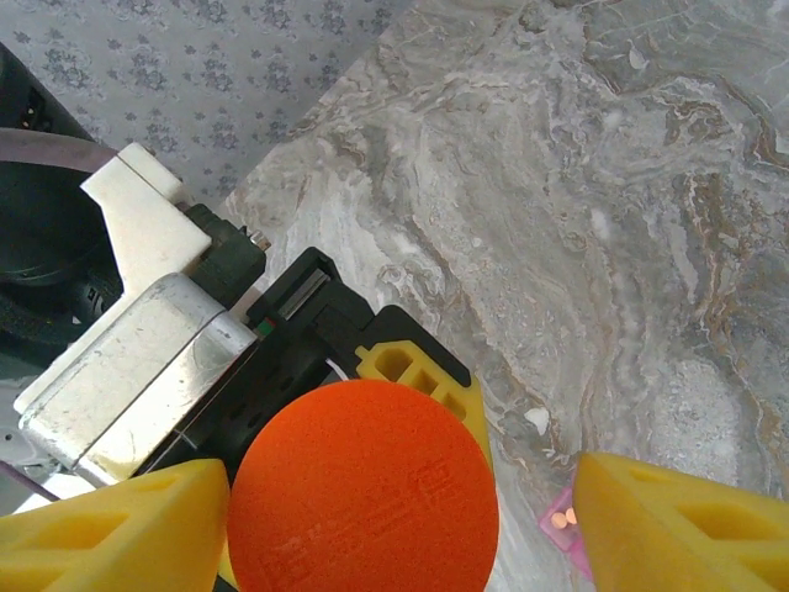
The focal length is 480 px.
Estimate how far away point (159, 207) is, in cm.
10.7
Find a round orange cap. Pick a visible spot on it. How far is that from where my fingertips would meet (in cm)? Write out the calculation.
Where the fingertips would meet: pixel (401, 478), depth ≈ 9.3 cm
Round orange cap: pixel (365, 486), depth ≈ 8.7 cm
Forward = object depth - fingertip depth = 8.7 - 9.3 = -0.6 cm
Right of the fingertips ≈ -0.7 cm
Down from the fingertips ≈ -0.1 cm
Straight-line distance = sqrt(forward^2 + right^2 + down^2) = sqrt((-0.6)^2 + (-0.7)^2 + (-0.1)^2) = 0.9 cm
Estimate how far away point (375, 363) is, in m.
0.155
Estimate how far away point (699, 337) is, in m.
0.360
